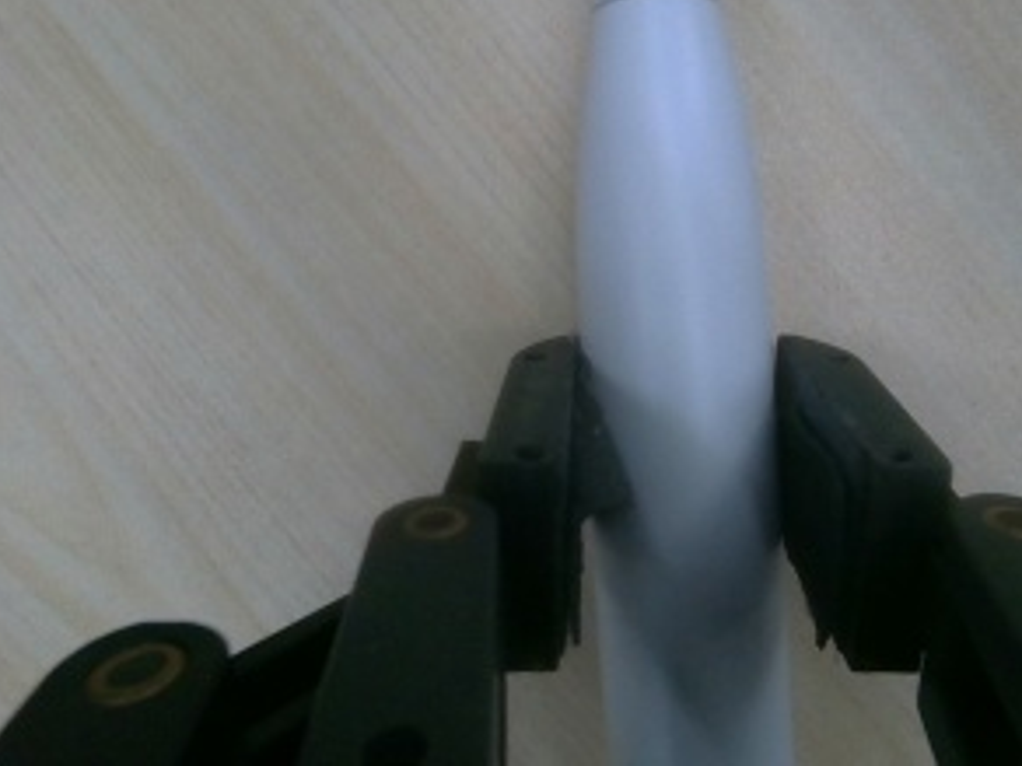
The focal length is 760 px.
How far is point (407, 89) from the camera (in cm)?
11.5
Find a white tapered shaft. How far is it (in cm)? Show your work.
Pixel: (673, 292)
Endpoints: (586, 352), (768, 341)
Size in pixels = √((768 − 586)² + (352 − 341)²) = 182 px
Actual size ≈ 2.1 cm
Distance from the camera = focal length × actual size ÷ size in pixels = 760 × 2.1 ÷ 182 = 8.8 cm
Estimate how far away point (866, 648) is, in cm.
7.5
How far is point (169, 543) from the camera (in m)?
0.121
